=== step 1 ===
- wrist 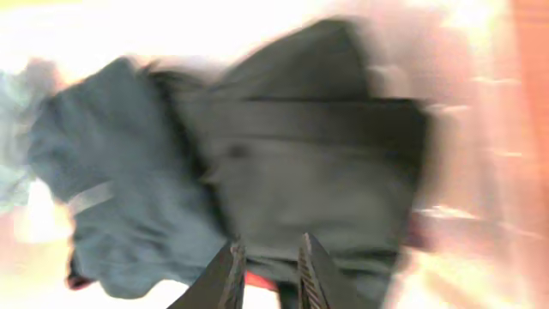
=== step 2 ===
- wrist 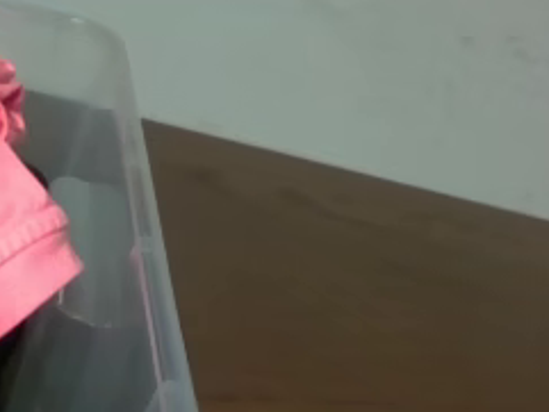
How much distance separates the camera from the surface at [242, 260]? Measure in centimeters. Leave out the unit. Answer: 47.0
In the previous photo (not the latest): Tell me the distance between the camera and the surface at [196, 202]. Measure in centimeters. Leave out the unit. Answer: 23.2
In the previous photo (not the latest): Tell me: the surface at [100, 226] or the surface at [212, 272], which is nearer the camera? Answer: surface at [212, 272]
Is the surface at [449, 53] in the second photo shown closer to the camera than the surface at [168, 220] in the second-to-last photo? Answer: No
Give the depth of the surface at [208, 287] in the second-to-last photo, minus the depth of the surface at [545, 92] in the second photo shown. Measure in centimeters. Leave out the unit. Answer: -58.3
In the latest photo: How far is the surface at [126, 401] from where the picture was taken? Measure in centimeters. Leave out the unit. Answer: 16.9
